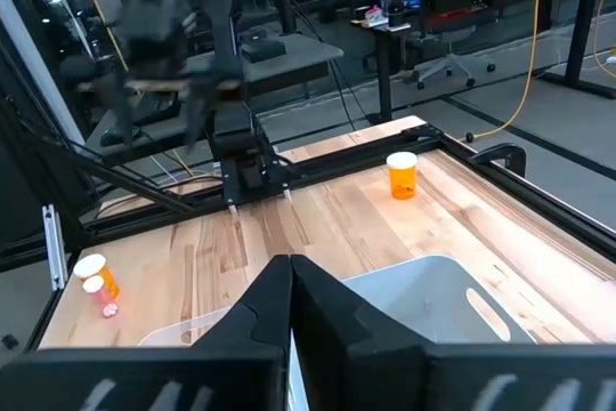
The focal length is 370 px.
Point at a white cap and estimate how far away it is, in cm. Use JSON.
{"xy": [402, 160], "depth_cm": 59.2}
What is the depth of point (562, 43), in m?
3.394
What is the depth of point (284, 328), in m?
0.063
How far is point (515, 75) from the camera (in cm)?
324.9
